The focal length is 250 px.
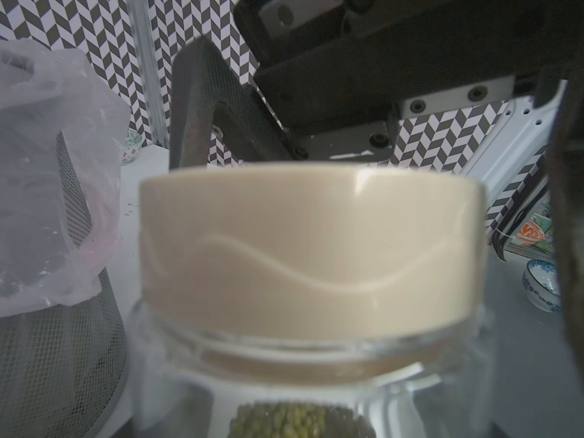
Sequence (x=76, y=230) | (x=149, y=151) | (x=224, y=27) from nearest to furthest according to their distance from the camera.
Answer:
(x=76, y=230) → (x=224, y=27) → (x=149, y=151)

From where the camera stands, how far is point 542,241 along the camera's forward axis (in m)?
0.610

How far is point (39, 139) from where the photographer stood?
134 mm

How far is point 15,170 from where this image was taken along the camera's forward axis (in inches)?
4.86

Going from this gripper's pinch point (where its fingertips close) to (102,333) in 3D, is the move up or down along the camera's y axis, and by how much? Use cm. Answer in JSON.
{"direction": "down", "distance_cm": 4.8}

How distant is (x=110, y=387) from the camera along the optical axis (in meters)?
0.254

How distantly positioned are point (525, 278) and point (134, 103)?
3.242 ft

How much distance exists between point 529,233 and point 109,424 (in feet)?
2.825

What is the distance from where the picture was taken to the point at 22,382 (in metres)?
0.166

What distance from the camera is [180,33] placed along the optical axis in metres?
0.623

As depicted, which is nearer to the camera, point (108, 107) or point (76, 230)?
point (76, 230)

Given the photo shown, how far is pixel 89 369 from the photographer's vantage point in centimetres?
21.9

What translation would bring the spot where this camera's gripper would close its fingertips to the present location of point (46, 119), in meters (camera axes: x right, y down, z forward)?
(-0.135, -0.106, 0.045)

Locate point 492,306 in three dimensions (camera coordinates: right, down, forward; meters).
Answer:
(0.369, 0.150, 0.442)

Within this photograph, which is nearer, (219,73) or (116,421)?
(219,73)

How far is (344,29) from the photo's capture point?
0.081 meters

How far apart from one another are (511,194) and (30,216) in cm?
76.7

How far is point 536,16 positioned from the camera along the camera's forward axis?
6.6 cm

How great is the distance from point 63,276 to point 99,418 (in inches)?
7.58

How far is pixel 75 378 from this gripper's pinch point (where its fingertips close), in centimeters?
22.9

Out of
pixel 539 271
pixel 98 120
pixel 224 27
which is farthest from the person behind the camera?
pixel 224 27

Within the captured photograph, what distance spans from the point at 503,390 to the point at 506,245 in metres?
0.379

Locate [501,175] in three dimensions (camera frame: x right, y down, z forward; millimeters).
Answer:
(283, -55, 332)

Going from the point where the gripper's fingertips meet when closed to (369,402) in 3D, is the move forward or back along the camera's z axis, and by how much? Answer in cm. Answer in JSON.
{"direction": "back", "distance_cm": 4.1}

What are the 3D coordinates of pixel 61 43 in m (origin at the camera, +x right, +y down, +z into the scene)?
(-0.458, -0.326, 0.506)

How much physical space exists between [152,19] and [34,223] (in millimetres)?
719
